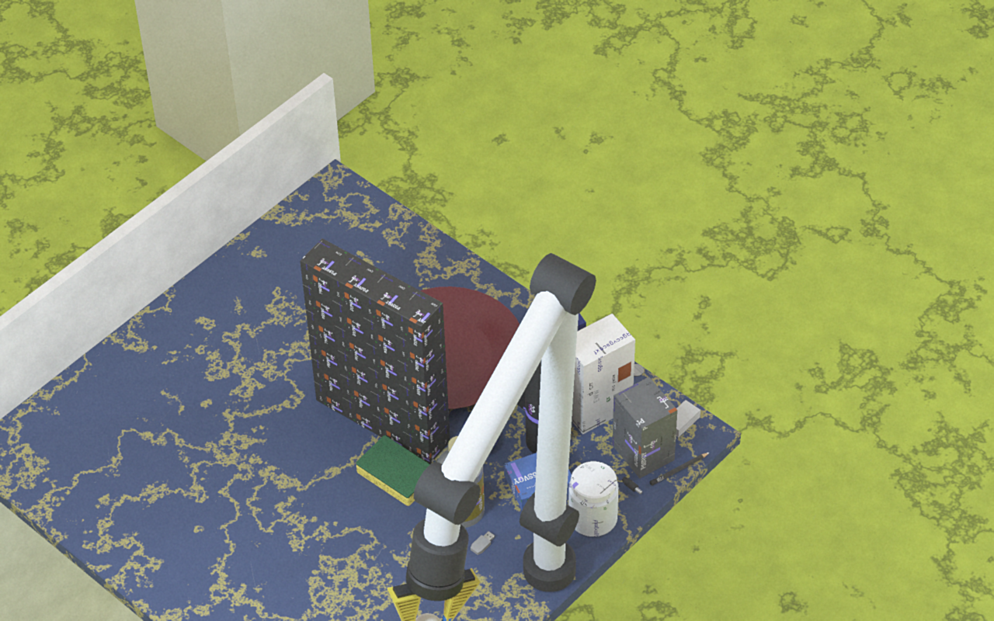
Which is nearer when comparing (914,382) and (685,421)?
(685,421)

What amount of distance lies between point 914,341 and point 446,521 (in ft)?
6.483

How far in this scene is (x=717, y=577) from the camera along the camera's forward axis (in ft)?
15.023

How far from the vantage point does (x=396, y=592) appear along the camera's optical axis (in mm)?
3236

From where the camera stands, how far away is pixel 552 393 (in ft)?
10.794

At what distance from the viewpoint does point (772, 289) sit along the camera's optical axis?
5.017 metres

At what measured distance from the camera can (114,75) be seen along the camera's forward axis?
543.5 centimetres

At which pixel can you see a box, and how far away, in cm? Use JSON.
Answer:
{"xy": [377, 349], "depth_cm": 360.8}

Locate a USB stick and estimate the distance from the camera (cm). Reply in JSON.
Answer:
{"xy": [482, 543], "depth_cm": 363.8}

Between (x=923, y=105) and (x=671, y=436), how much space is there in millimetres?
1875

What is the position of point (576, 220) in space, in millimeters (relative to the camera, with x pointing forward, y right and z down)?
(5144, 162, -184)

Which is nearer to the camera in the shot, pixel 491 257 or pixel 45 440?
pixel 45 440

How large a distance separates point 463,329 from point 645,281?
1.190m

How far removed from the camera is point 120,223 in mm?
5159

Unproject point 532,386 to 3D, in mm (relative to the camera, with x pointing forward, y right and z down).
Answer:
(3639, 51, 110)

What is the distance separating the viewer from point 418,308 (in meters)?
3.512

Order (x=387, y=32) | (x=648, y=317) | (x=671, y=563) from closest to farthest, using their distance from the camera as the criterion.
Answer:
(x=671, y=563)
(x=648, y=317)
(x=387, y=32)

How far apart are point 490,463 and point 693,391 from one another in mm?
1182

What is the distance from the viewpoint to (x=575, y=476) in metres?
3.601
